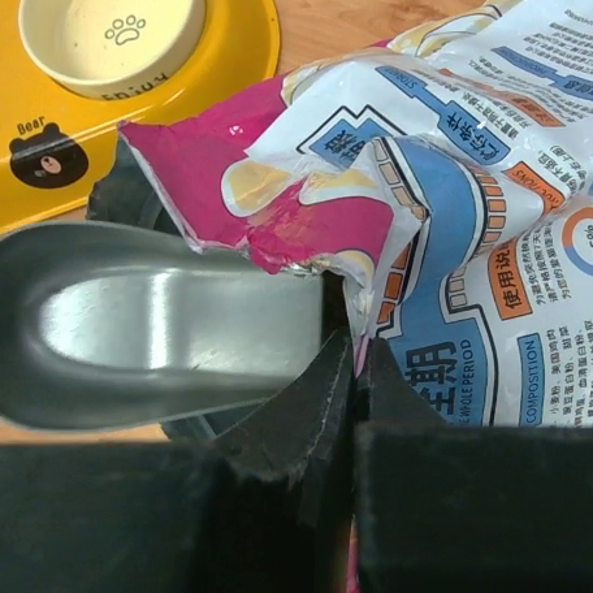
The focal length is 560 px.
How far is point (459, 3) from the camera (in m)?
0.43
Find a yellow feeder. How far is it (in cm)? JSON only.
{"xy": [182, 52], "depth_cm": 38.0}
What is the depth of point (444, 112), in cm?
15.9
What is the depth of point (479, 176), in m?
0.14
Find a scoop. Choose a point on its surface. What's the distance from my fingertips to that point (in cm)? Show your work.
Where the fingertips would meet: pixel (359, 345), depth ≈ 14.9 cm
Scoop: pixel (113, 332), depth ≈ 23.3 cm
Forward = object depth - fingertip depth = 23.3 - 14.9 = 8.4 cm
Right of the fingertips ≈ -10.6 cm
Down from the fingertips ≈ 0.5 cm
Total distance = √(forward² + right² + down²) = √(8.4² + (-10.6)² + 0.5²) = 13.5 cm
